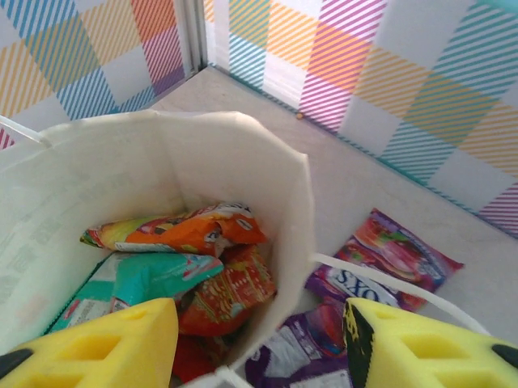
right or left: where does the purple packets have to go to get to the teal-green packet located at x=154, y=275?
left
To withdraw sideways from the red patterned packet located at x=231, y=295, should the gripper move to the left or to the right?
right
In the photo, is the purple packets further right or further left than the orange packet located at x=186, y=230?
right
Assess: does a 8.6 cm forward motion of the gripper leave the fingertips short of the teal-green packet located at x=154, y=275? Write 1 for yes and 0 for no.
1
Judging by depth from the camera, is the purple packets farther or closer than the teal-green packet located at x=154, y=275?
farther
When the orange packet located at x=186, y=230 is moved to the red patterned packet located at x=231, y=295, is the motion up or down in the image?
down
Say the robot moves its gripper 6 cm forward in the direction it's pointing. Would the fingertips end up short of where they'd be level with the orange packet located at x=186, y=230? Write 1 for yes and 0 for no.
1
